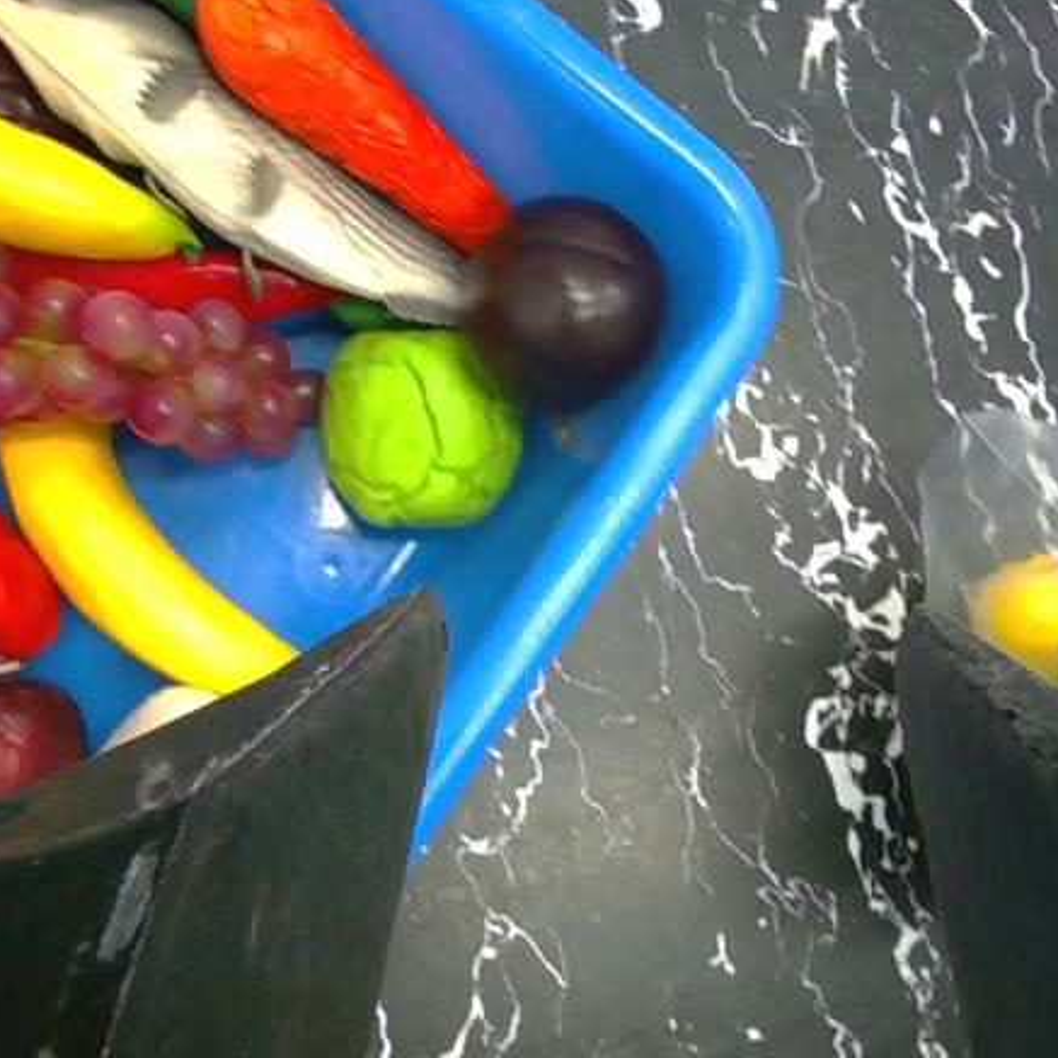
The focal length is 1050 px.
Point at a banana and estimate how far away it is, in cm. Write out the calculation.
Position in the image: (122, 572)
Edges: (73, 604), (158, 532)
Size in the image = sqrt((158 - 73)^2 + (604 - 532)^2) = 111 px
Actual size ≈ 3.2 cm
Distance from the camera = focal length * actual size / size in the image = 1050 * 3.2 / 111 = 30.3 cm
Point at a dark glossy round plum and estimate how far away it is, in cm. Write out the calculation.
Position in the image: (565, 320)
Edges: (490, 375), (636, 230)
Size in the image = sqrt((636 - 490)^2 + (375 - 230)^2) = 206 px
Actual size ≈ 6.0 cm
Distance from the camera = focal length * actual size / size in the image = 1050 * 6.0 / 206 = 30.6 cm
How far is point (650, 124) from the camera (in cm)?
29.0
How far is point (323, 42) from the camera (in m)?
0.298
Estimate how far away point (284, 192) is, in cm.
30.7
